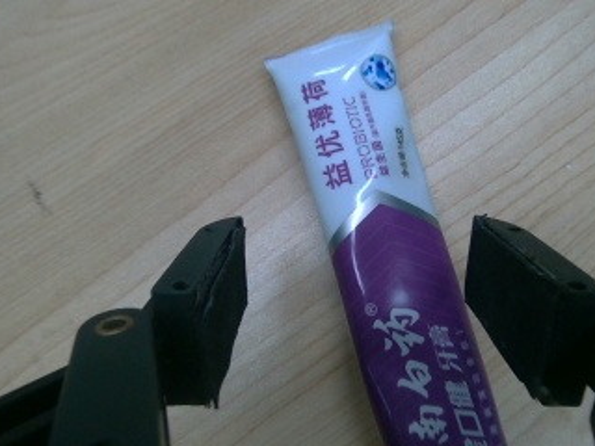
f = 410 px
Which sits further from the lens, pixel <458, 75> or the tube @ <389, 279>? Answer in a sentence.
Pixel <458, 75> is more distant.

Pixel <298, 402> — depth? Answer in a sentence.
It's 0.134 meters away.

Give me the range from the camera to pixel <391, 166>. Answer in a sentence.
I'd say 0.126 meters.

